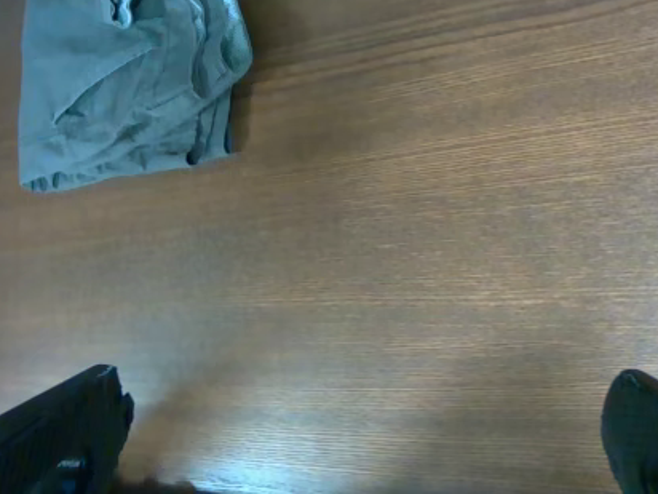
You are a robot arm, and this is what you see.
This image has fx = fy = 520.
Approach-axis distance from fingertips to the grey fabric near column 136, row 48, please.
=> 395 millimetres
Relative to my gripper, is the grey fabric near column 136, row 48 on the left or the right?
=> left
